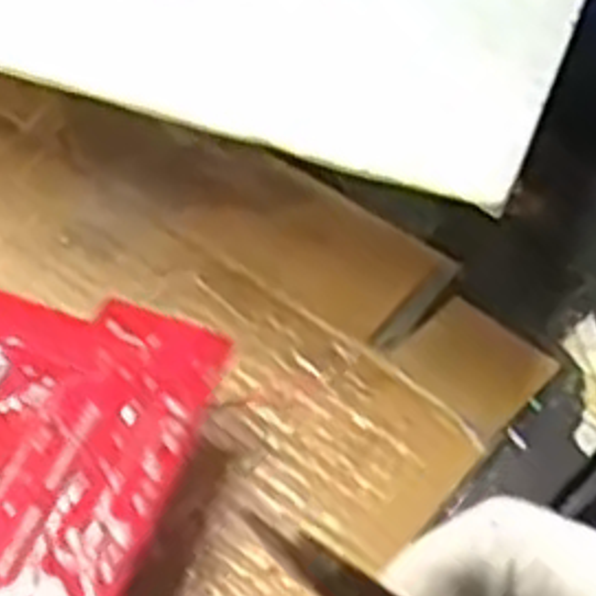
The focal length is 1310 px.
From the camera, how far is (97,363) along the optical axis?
1.280ft

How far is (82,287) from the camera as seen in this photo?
461 millimetres

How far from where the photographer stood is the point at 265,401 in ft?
1.449

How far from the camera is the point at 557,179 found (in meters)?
0.545

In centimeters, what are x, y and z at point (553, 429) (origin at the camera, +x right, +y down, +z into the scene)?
(8.5, 4.4, 45.4)

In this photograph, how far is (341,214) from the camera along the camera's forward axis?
49.8 cm

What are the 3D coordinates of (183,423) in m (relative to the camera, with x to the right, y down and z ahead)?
(-0.033, 0.036, 0.382)

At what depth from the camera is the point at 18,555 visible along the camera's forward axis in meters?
0.339

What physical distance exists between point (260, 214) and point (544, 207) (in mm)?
115

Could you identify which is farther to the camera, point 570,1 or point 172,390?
point 570,1

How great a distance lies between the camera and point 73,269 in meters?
0.466

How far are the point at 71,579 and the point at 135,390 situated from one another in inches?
2.65

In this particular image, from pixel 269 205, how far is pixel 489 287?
8.6 cm

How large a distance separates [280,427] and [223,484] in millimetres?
34

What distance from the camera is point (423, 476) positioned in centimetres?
43.0

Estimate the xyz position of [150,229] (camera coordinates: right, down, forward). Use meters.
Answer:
(-0.055, -0.025, 0.484)

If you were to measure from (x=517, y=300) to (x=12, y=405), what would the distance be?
0.660 feet

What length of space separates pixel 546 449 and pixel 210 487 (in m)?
0.116

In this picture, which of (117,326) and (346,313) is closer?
(117,326)

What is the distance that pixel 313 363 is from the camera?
1.489 ft
